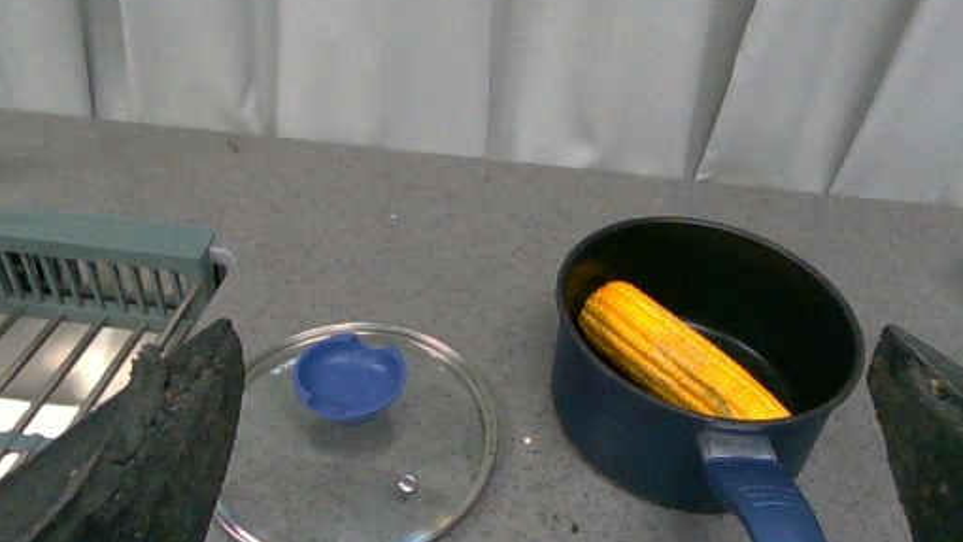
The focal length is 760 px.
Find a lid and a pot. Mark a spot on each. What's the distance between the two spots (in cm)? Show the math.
Lid: pixel (365, 448), depth ≈ 42.9 cm
Pot: pixel (743, 291), depth ≈ 49.9 cm
Offset in the image plane ≈ 25.3 cm
Depth offset = 49.9 - 42.9 = 7.0 cm
Straight-line distance = √(offset in the image plane² + depth offset²) = √(25.3² + 7.0²) = 26.3 cm
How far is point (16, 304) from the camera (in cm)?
62.1
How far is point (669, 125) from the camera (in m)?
0.68
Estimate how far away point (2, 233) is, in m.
0.59
